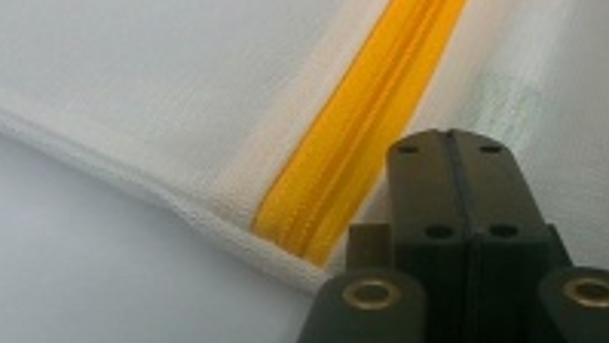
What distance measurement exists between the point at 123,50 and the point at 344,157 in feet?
0.158

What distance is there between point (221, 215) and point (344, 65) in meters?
0.037

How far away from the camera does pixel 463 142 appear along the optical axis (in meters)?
0.096

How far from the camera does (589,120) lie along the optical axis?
0.343 ft

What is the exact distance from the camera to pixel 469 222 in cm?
7.9

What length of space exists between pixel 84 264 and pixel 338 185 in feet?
0.143

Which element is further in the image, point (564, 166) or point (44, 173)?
point (44, 173)

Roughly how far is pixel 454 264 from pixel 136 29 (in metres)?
0.085

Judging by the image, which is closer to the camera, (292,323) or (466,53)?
(292,323)

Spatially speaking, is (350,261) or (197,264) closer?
(350,261)

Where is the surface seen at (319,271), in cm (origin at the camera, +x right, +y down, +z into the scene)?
(0.3, 1.5, 10.2)

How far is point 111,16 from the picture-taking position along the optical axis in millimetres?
137

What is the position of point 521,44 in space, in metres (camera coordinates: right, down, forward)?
(0.041, -0.024, 0.121)

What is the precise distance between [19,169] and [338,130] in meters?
0.056

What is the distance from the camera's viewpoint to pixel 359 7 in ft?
0.431

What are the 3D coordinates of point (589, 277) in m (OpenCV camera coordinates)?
(0.032, 0.012, 0.071)

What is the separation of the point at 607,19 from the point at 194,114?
77mm

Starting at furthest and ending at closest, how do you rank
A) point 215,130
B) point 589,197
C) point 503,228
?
point 215,130 > point 589,197 > point 503,228

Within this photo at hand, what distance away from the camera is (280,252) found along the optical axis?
0.108 m

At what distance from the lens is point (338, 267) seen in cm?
10.0

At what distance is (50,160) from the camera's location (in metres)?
0.124

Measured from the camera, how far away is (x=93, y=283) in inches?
4.43

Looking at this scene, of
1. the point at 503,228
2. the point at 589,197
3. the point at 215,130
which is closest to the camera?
the point at 503,228
